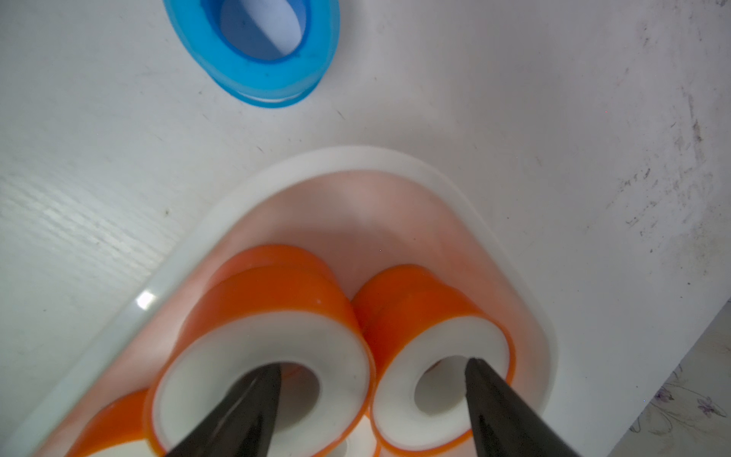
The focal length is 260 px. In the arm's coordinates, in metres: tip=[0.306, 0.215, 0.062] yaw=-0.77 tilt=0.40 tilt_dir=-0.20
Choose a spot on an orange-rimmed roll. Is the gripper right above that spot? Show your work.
Orange-rimmed roll: pixel (427, 329)
Where the gripper would land: (368, 371)
Error right in the picture ≈ 0.024 m
Error up in the picture ≈ 0.012 m
Picture right, in the arm's axes = (cos(yaw), sin(yaw)) = (cos(-0.77), sin(-0.77)) = (0.718, -0.696)
Picture up, in the arm's axes = (-sin(yaw), cos(yaw)) = (0.696, 0.718)
Move = error right · picture right + error up · picture up = 0.024 · (0.718, -0.696) + 0.012 · (0.696, 0.718) = (0.026, -0.008) m
Goal = tip + move = (0.306, 0.215) + (0.026, -0.008) = (0.332, 0.207) m
Length of the move = √(0.026² + (-0.008)²) = 0.027 m
Lined up (within 0.02 m)? 0.027 ≥ 0.02, so no
